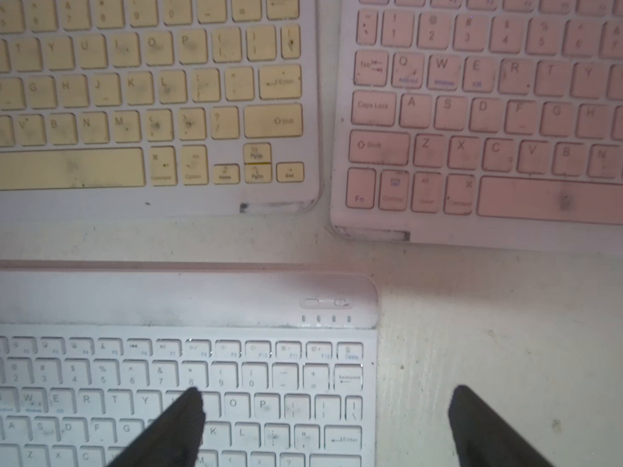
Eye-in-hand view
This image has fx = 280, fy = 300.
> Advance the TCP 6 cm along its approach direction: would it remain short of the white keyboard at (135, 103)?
Yes.
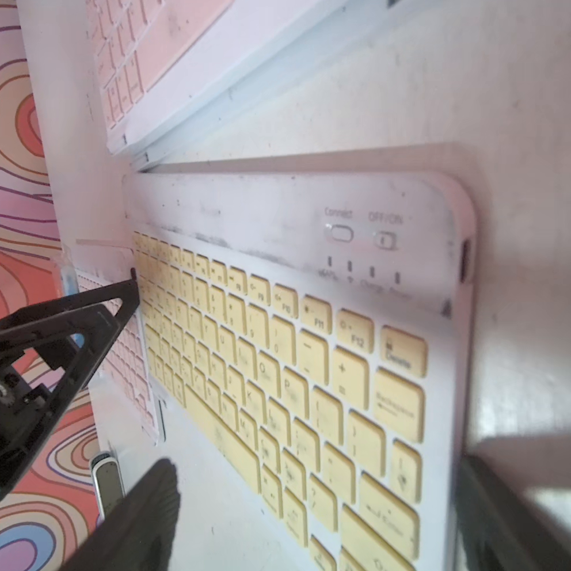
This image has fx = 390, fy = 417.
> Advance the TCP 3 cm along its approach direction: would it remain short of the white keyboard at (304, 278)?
Yes.
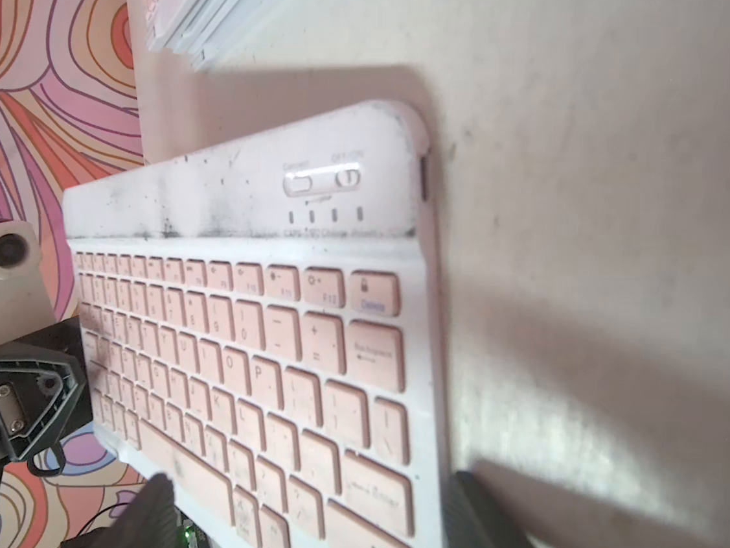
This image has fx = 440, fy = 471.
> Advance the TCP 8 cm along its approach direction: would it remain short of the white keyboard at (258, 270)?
No.
